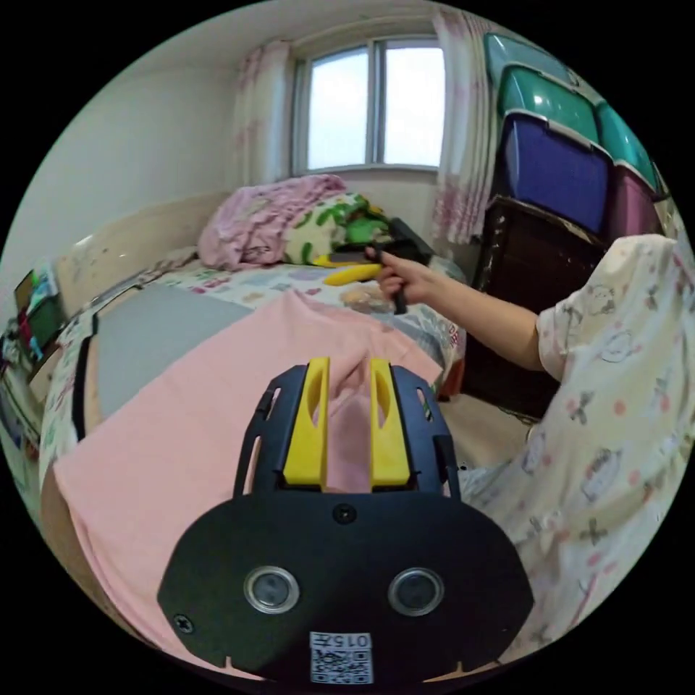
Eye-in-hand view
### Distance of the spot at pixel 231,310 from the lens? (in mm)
Somewhere near 732 mm.

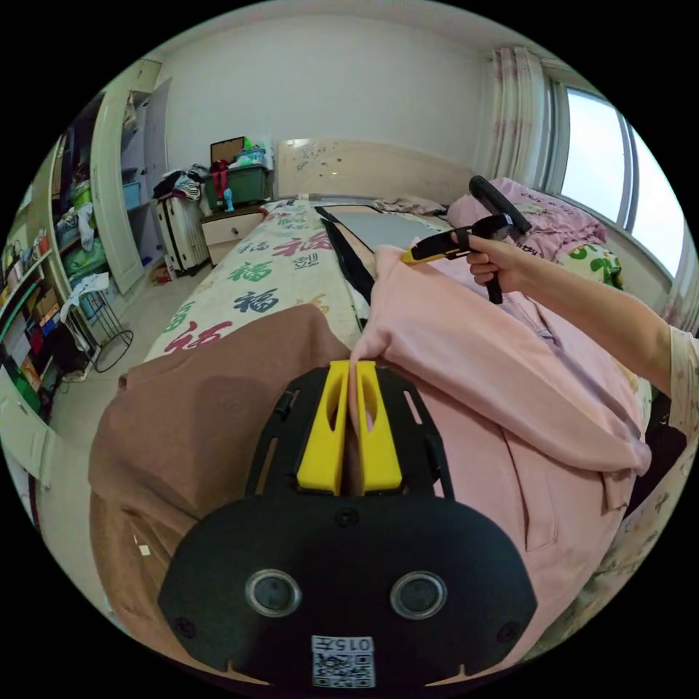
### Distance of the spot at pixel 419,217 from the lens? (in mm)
Somewhere near 1638 mm.

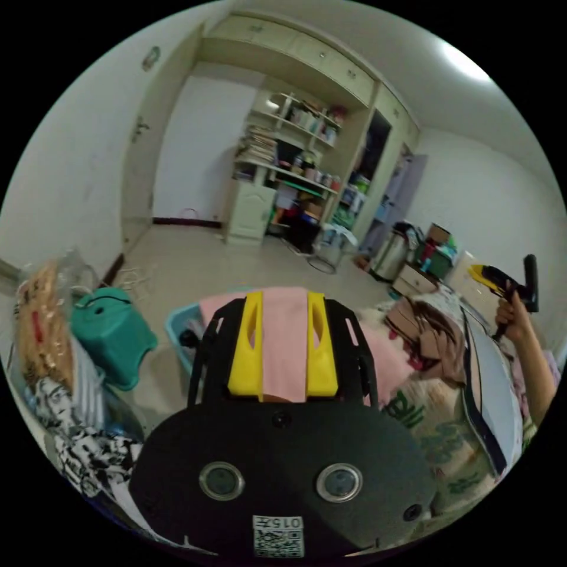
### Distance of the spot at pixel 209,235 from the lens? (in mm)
Somewhere near 2539 mm.

